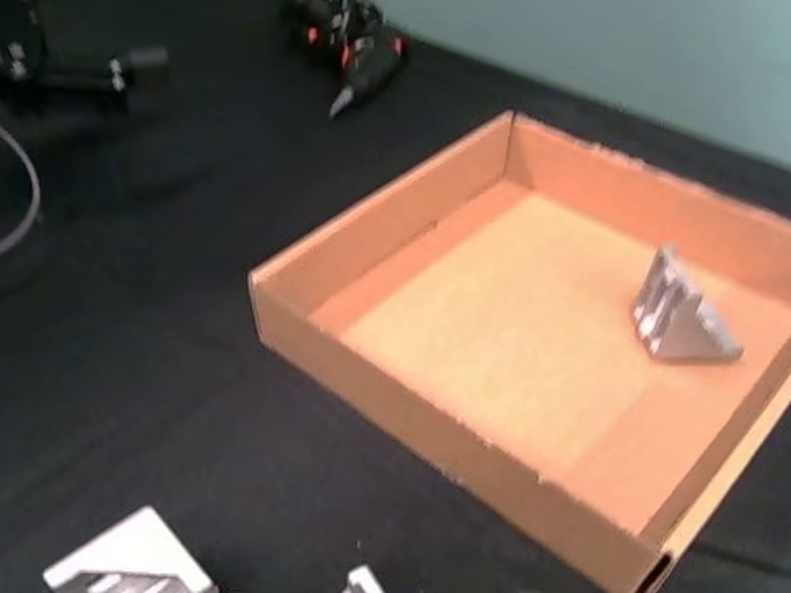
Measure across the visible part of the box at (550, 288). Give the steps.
True size: about 20.5 cm
Edge pixels: (398, 178), (761, 442)
Size in the image = sqrt((761 - 398)^2 + (442 - 178)^2) = 449 px
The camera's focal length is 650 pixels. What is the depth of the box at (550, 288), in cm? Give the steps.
Distance = focal length * true size / size in the image = 650 * 20.5 / 449 = 29.7 cm
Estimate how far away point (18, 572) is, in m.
0.244
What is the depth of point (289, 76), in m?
0.507
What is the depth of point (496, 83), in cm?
48.8
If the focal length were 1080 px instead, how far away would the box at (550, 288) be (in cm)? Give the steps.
Distance = focal length * true size / size in the image = 1080 * 20.5 / 449 = 49.3 cm
